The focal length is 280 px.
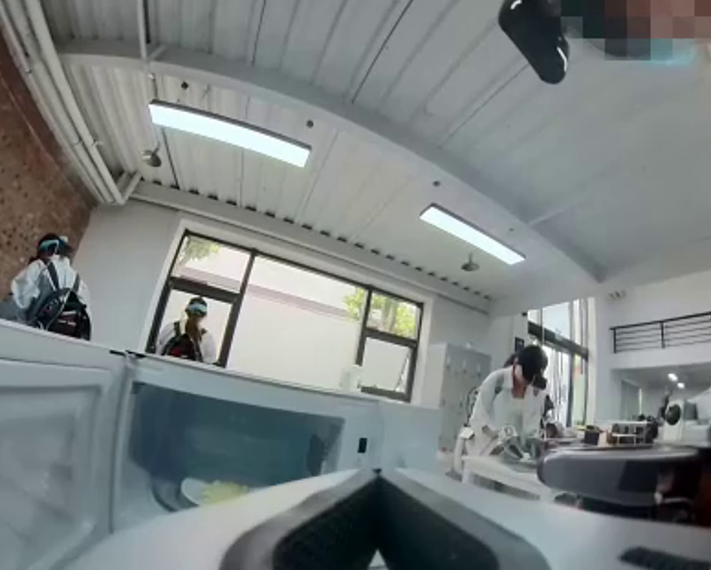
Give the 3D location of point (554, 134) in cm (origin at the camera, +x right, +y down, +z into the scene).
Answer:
(129.6, -106.7, 153.7)

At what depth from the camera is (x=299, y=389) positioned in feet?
1.07

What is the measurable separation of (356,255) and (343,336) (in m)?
1.03

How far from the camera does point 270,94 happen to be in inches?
60.57

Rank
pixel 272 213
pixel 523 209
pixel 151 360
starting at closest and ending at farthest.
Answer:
pixel 151 360, pixel 523 209, pixel 272 213

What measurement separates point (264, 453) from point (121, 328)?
9.415 feet

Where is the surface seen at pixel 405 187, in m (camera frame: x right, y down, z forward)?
(0.438, -0.875, 2.435)

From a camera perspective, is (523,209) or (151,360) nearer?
(151,360)

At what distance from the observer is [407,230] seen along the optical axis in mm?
3022

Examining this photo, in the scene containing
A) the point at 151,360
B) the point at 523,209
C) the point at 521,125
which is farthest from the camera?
the point at 523,209

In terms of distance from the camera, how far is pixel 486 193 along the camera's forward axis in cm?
200.3

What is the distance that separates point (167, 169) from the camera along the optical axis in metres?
2.56

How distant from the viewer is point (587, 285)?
2765 mm

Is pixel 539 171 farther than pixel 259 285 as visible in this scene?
No

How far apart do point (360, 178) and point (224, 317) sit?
6.718 feet

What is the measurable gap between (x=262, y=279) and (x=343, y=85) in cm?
228.0

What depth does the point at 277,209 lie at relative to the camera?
3.06 meters

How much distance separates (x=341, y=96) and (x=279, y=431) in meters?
1.95

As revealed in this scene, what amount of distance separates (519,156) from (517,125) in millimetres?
272

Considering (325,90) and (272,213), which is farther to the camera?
(272,213)

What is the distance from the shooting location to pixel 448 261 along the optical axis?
3.46m

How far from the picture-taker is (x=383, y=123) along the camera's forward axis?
1.77 meters

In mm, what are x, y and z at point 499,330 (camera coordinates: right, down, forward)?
(2384, 707, 4187)
